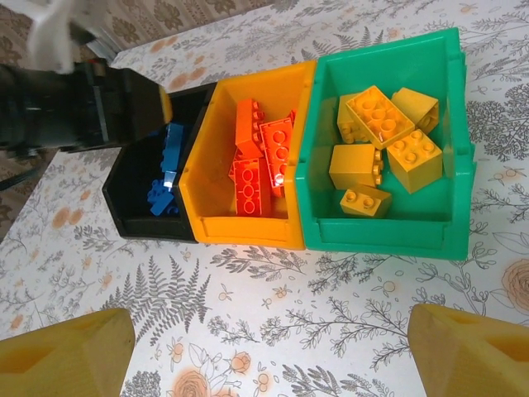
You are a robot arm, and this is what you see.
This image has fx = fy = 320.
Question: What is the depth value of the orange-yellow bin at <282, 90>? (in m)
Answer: About 0.349 m.

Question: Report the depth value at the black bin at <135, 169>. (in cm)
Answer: Looks like 40.3 cm.

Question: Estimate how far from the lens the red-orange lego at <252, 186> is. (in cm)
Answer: Roughly 32.8 cm.

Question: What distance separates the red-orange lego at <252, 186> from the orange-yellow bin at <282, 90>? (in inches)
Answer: About 4.4 in apart.

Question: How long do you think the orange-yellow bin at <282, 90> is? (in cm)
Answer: It's about 18.1 cm long.

